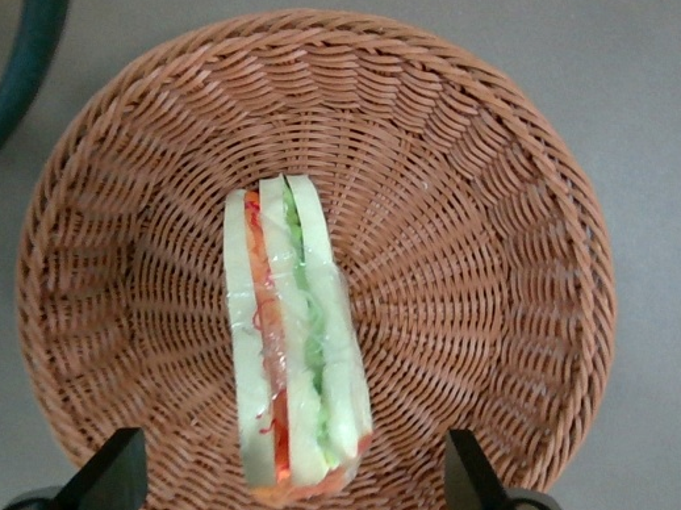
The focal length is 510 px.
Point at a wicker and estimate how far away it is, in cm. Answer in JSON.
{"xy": [466, 242], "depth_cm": 27.9}
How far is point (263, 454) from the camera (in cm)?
18.9
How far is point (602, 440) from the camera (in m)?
0.312
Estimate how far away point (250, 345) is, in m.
0.210
